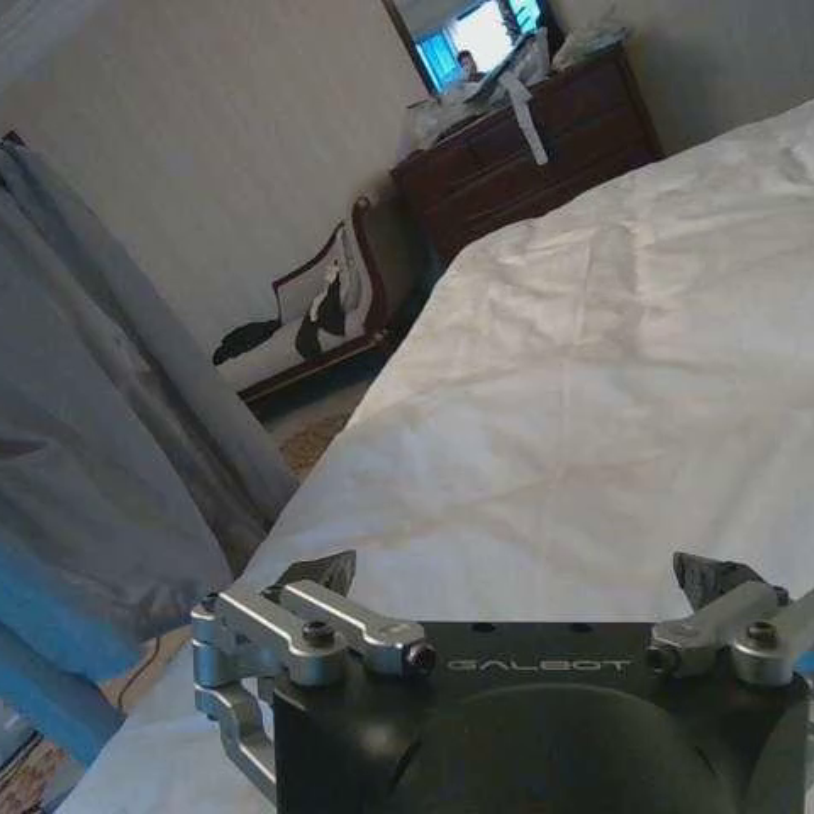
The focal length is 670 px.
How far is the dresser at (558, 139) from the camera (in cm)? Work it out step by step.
True size ≈ 117.4 cm
Edges: (410, 213), (641, 99)
Apparent size = sqrt((641 - 410)^2 + (213 - 99)^2) = 258 px
Depth = focal length * true size / apparent size = 670 * 117.4 / 258 = 304.9 cm
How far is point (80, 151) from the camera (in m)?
3.924
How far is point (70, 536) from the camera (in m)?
0.759
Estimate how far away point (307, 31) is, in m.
3.371
